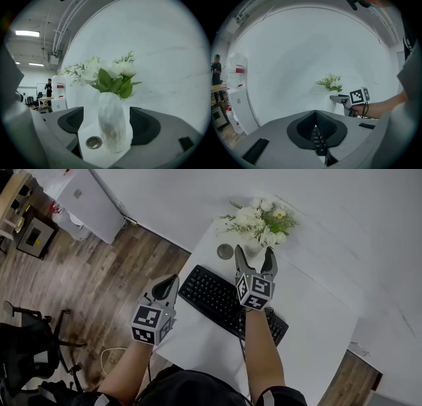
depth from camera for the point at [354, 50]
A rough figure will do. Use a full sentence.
As far as I can tell, the point at [354, 50] is 0.43 metres from the camera.

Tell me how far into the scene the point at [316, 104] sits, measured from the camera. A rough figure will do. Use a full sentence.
The distance between the lens and the point at [316, 104] is 0.45 metres.

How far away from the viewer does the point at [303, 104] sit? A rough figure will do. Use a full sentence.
Seen from the camera, the point at [303, 104] lies at a depth of 0.44 metres.

